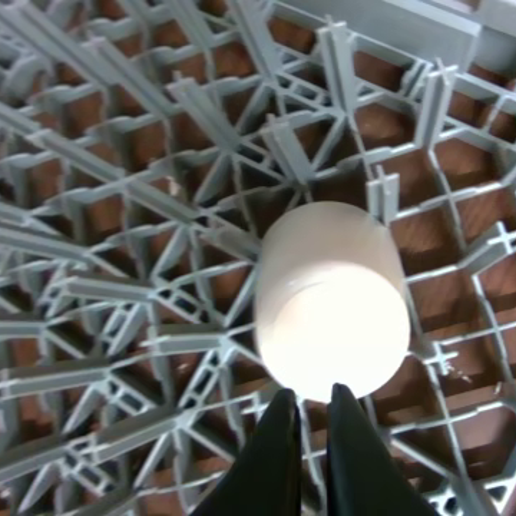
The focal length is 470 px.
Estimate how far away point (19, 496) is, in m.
0.283
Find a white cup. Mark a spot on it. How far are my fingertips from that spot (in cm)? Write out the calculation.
Where the fingertips would meet: at (303, 426), depth ≈ 9.5 cm
White cup: at (331, 320), depth ≈ 16.5 cm
Forward = object depth - fingertip depth = 16.5 - 9.5 = 7.0 cm
Right of the fingertips ≈ 1.0 cm
Down from the fingertips ≈ -1.2 cm
Total distance = √(forward² + right² + down²) = √(7.0² + 1.0² + (-1.2)²) = 7.2 cm
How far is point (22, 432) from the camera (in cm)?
29.5
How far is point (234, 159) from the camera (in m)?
0.288
